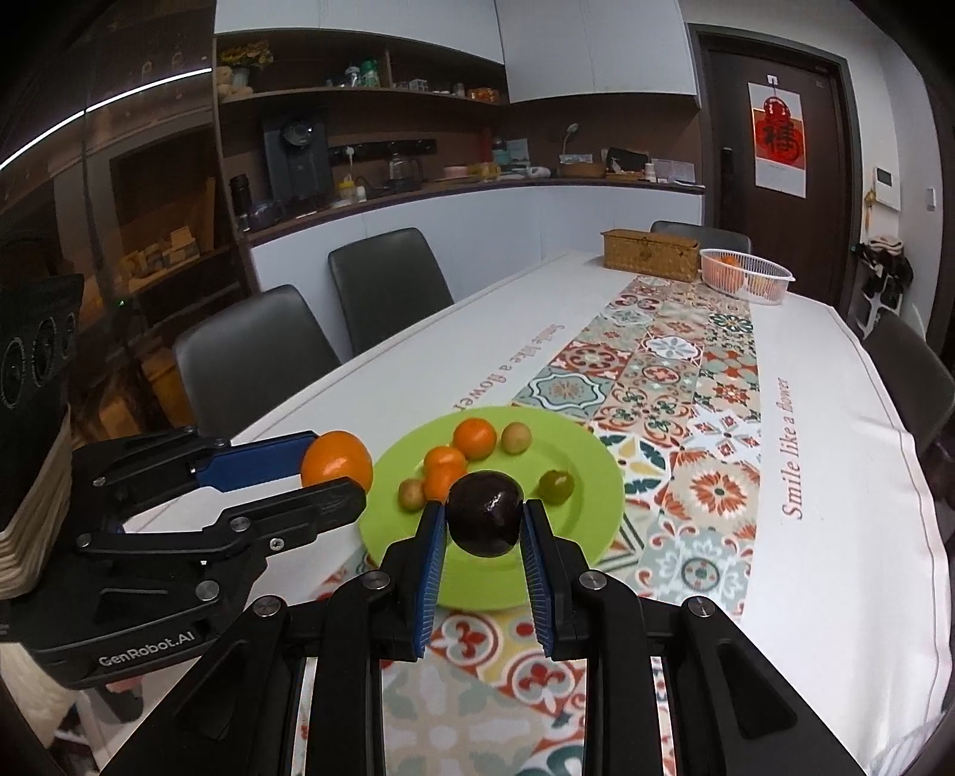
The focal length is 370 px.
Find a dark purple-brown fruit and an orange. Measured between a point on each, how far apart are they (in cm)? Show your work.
Dark purple-brown fruit: at (485, 521), depth ≈ 11.4 cm
Orange: at (336, 458), depth ≈ 13.4 cm
Gap across the image ≈ 6.0 cm
Depth gap = 13.4 − 11.4 = 2.0 cm
Straight-line distance = √(gap across the image² + depth gap²) = √(6.0² + 2.0²) = 6.3 cm
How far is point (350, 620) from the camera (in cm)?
6.4
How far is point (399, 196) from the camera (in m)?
1.100
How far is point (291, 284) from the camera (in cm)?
89.5
